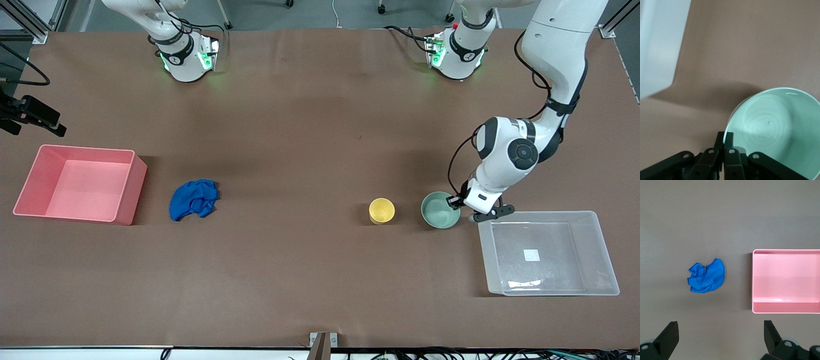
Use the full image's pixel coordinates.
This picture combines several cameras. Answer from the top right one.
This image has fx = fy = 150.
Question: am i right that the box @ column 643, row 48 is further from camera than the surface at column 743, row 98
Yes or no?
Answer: No

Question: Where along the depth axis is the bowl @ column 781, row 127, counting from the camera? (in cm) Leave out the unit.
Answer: 19.3

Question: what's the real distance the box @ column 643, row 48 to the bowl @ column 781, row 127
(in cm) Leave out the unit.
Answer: 17.6

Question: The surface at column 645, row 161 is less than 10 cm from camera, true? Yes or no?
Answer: No

